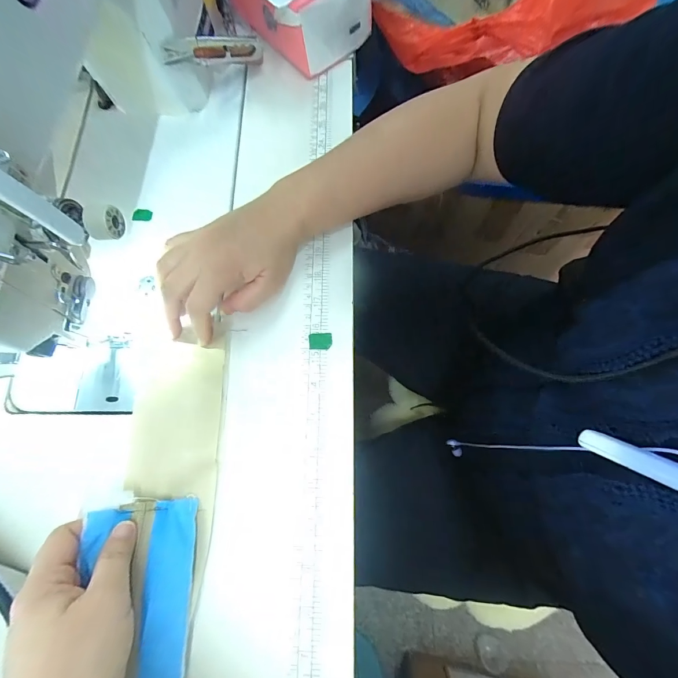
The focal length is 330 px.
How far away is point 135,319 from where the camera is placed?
0.304 m

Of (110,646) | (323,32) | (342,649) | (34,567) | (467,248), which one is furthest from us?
(467,248)

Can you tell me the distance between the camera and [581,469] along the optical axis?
0.715 feet

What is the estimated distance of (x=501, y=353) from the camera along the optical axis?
0.287 m

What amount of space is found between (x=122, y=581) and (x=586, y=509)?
0.284 m

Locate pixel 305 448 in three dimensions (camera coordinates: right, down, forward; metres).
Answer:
(-0.027, 0.086, 0.261)

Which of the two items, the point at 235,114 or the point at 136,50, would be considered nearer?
the point at 136,50

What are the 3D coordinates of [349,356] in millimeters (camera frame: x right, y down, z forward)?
(9, 14, 281)

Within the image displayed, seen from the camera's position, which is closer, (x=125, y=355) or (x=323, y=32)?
(x=125, y=355)

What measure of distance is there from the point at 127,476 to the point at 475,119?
1.336 ft

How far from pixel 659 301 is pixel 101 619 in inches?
14.00

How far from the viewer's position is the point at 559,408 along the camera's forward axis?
25.5 centimetres

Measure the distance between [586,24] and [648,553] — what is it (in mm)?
570

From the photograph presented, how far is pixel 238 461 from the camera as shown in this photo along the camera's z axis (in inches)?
10.07

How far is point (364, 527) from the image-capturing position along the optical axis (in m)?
0.417

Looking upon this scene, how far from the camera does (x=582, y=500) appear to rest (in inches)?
8.30

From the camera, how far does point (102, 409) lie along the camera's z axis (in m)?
0.280

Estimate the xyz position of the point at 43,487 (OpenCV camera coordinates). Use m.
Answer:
(-0.233, 0.117, 0.262)

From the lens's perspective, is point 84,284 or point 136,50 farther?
point 136,50

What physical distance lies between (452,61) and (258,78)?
234mm

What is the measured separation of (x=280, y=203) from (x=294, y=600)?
299mm

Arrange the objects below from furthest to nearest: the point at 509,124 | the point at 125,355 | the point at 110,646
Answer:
the point at 125,355, the point at 509,124, the point at 110,646

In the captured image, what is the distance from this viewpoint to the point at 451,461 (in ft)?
1.320
